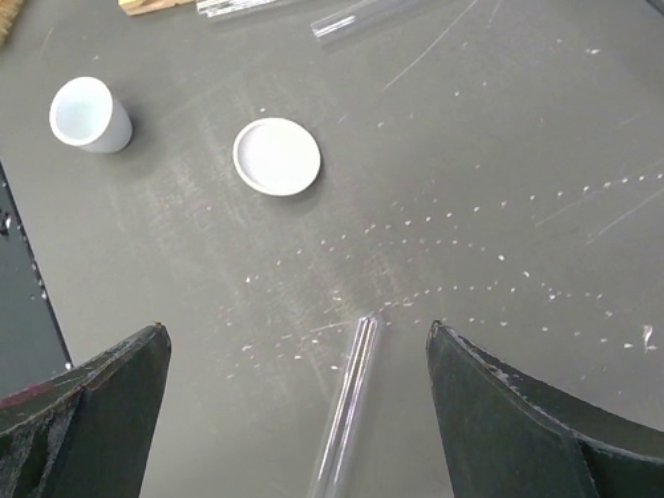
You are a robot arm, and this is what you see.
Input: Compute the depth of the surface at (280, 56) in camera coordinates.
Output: about 34.6 centimetres
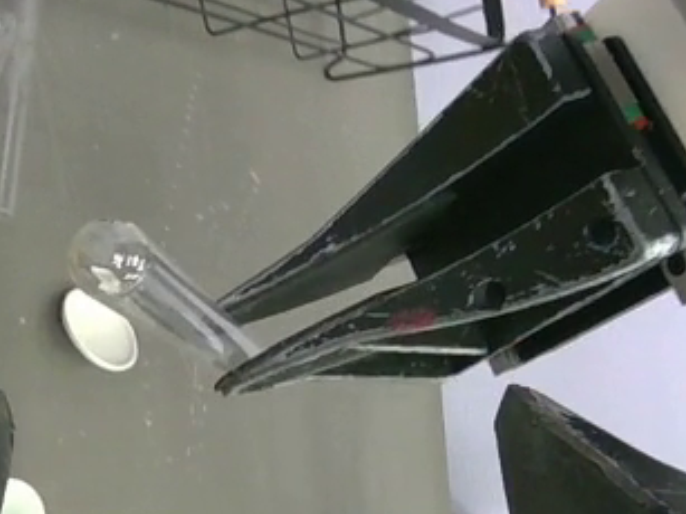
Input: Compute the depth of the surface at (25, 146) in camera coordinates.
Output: about 45.7 centimetres
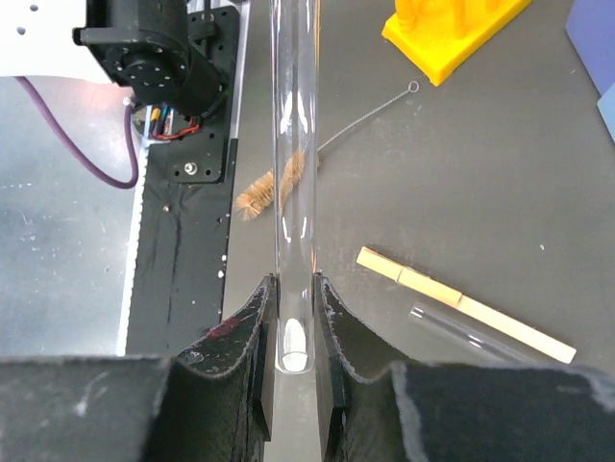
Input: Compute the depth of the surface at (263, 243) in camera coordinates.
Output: about 37.7 centimetres
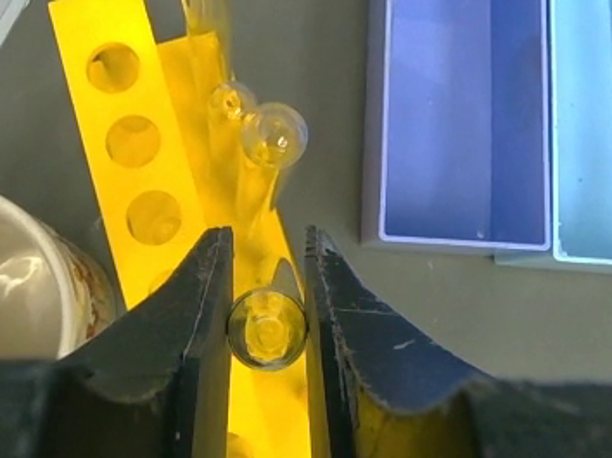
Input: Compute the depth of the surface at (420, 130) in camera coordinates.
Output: about 36.8 centimetres
